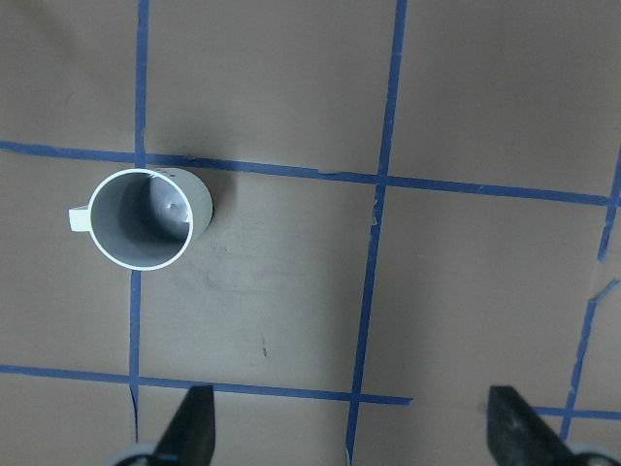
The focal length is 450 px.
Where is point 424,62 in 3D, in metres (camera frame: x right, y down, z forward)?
(0.107, -0.165, 0.432)

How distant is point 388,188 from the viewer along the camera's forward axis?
0.452 m

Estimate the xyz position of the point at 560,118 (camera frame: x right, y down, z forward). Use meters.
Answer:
(0.244, -0.115, 0.444)

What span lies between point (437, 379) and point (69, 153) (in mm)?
445

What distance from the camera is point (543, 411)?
0.500 meters

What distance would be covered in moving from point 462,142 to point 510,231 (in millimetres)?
106

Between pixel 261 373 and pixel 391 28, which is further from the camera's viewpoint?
pixel 261 373

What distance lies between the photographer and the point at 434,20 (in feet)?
1.395

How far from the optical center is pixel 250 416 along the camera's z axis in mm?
494

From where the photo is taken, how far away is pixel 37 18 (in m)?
0.417

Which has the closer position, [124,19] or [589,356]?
[124,19]

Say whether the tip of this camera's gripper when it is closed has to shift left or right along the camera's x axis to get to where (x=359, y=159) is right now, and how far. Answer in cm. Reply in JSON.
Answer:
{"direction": "right", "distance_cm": 3.4}

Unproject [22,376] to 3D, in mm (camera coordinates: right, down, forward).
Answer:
(-310, 151, 479)

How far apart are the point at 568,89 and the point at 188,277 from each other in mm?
422

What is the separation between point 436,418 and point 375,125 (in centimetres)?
32.5

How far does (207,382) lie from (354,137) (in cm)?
30.1

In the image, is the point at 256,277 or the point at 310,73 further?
the point at 256,277

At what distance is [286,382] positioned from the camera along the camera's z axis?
19.21 inches

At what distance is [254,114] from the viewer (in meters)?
0.437

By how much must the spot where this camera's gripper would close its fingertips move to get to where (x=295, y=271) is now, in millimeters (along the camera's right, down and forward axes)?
(-31, -20, 306)

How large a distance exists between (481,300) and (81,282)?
1.371ft

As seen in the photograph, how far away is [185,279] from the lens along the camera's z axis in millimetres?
465

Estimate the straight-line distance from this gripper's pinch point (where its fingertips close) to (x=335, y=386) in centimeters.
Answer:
34.7

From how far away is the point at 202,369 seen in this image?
48.3 cm

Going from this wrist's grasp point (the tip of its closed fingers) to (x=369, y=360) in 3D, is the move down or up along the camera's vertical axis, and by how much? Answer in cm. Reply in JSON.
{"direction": "down", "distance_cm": 7.8}
